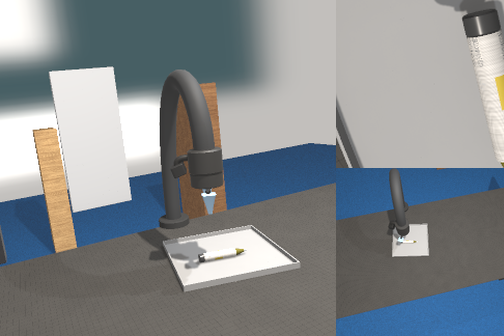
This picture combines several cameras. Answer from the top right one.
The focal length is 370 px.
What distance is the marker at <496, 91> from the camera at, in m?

0.183 m.

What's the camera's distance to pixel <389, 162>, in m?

0.228 m.

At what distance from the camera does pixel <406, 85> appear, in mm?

211 mm.

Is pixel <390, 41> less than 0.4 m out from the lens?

Yes.

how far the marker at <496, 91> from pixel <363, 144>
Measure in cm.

9.4 cm.

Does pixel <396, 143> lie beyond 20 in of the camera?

No.

